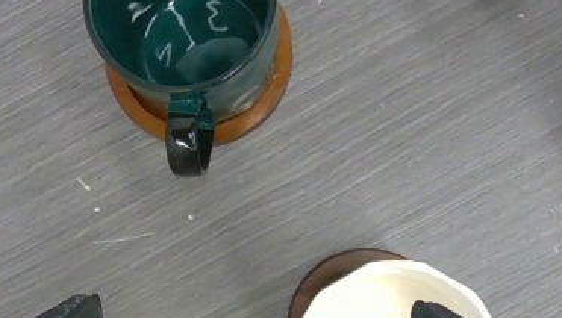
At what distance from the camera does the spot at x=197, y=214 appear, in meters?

Approximately 0.382 m.

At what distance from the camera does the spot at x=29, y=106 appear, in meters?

Approximately 0.397 m.

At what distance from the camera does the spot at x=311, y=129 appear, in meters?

Approximately 0.388 m.

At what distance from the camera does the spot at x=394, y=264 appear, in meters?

Approximately 0.256 m.

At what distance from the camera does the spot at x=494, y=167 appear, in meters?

Approximately 0.380 m.

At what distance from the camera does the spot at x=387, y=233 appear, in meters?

Approximately 0.376 m.

